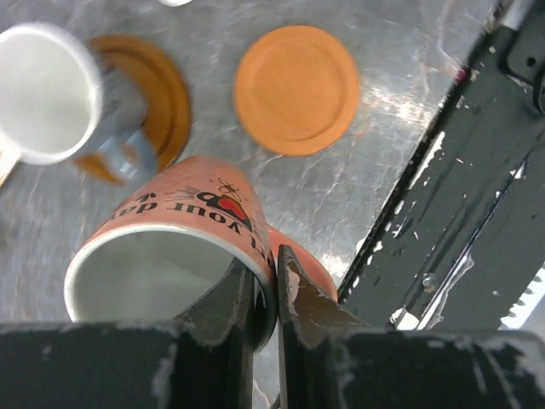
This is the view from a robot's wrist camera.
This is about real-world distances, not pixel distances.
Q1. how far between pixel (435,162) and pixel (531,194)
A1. 70 millimetres

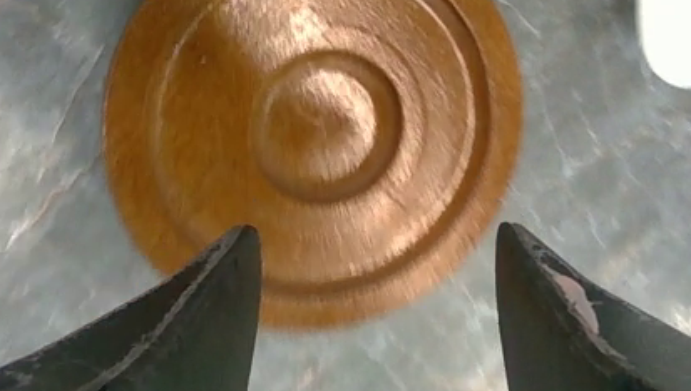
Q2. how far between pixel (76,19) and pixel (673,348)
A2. 146 millimetres

